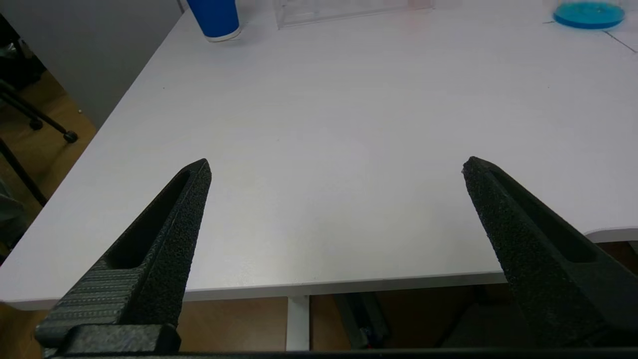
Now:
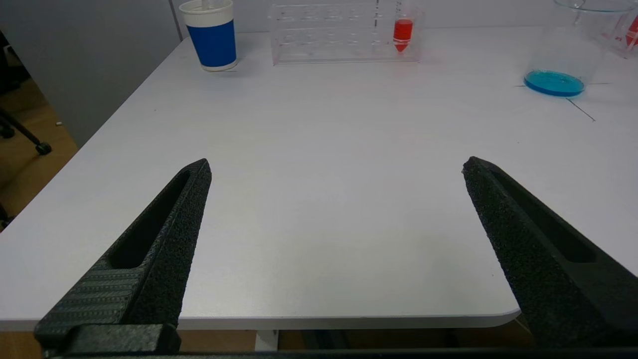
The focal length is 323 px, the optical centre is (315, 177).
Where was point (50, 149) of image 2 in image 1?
[76, 137]
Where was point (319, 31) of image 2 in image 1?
out of view
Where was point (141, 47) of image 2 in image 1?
[144, 25]
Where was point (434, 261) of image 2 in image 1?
[455, 219]
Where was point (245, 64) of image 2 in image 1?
[249, 30]
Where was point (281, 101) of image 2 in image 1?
[288, 66]
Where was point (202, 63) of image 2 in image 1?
[205, 33]
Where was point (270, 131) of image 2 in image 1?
[279, 98]
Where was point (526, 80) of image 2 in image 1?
[556, 14]
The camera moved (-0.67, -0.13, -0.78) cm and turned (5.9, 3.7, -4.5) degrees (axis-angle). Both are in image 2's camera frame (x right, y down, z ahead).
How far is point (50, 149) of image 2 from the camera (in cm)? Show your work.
Same point in image 1: (76, 137)
Lens distortion: small
Without the rotation = (76, 137) rotated by (-5.9, -3.7, 4.5) degrees = (48, 149)
Disparity in x = 48 - 50 = -2 px, too small to triangulate
Estimated depth: about 189.1 cm
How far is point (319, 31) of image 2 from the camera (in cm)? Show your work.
Same point in image 1: out of view, so can't triangulate
Estimated depth: about 55.4 cm
